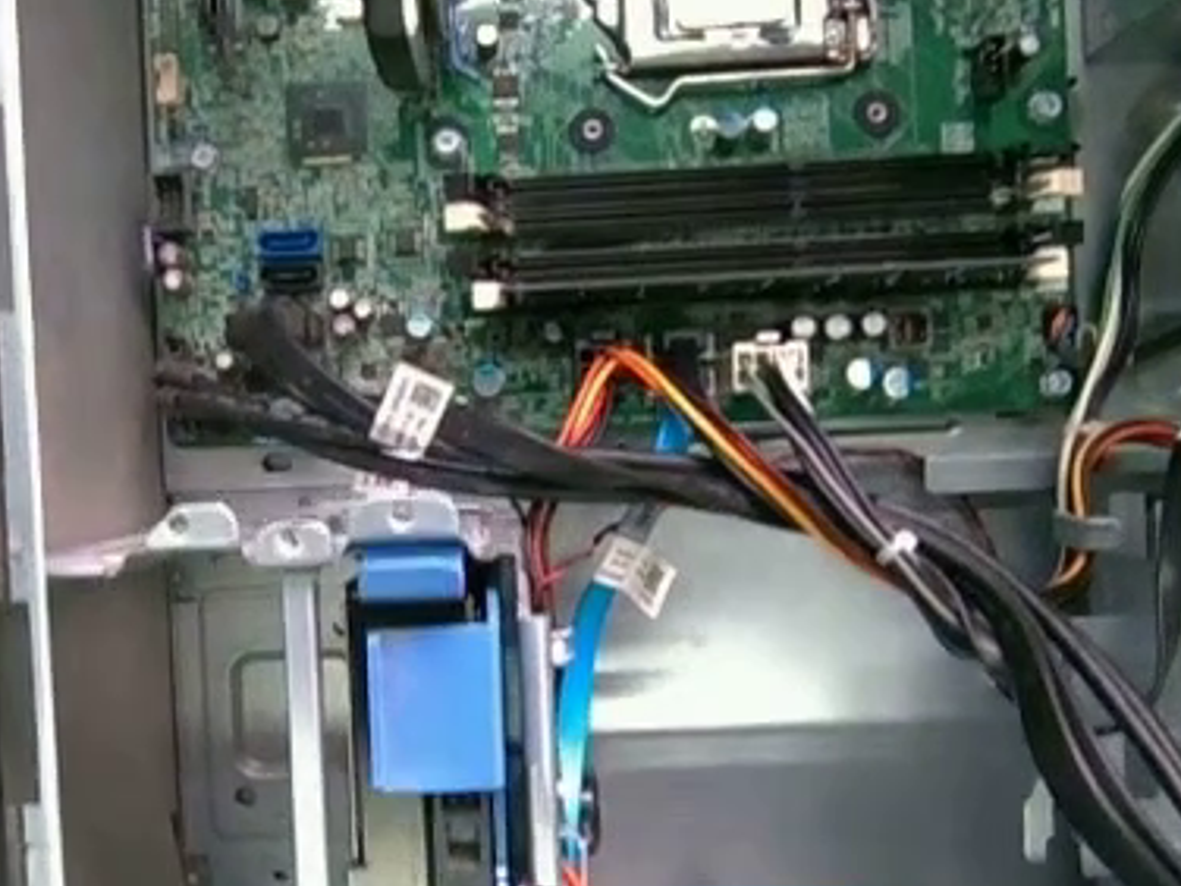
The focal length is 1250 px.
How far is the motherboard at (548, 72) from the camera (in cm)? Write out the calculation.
Actual size ≈ 24.4 cm
Edge pixels: (152, 72), (1069, 72)
Size in the image = 1069 - 152 = 917 px
Distance from the camera = focal length * actual size / size in the image = 1250 * 24.4 / 917 = 33.3 cm
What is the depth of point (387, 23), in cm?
26.9
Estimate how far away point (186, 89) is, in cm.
33.9
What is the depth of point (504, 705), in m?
0.202
